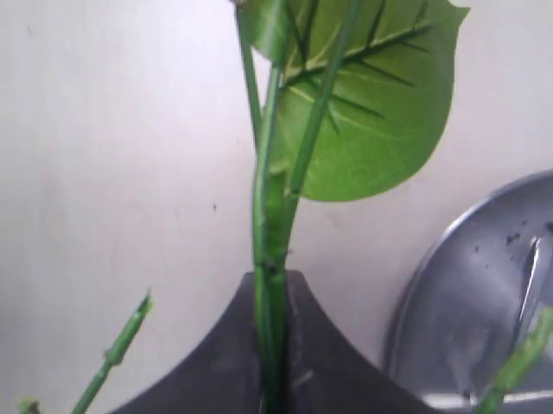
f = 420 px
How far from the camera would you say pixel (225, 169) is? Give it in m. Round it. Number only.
0.26
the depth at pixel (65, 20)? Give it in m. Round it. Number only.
0.26
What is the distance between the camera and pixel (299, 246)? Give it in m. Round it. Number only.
0.25
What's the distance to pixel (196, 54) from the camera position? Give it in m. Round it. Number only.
0.26
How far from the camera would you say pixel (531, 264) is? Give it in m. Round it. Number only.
0.26
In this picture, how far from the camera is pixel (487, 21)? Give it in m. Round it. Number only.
0.27
